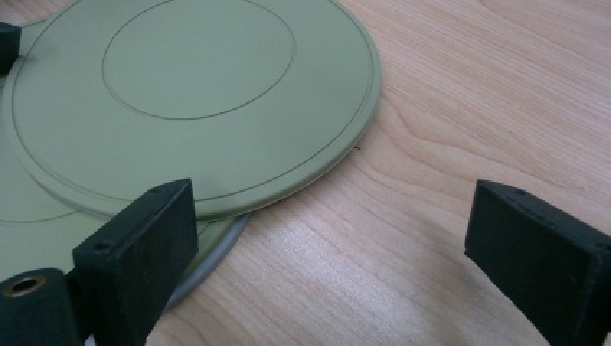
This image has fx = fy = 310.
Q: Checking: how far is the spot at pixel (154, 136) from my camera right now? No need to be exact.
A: 12 cm.
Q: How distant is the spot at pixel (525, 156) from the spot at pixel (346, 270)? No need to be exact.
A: 9 cm.
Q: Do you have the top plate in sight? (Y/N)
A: Y.
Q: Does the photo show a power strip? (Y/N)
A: N.
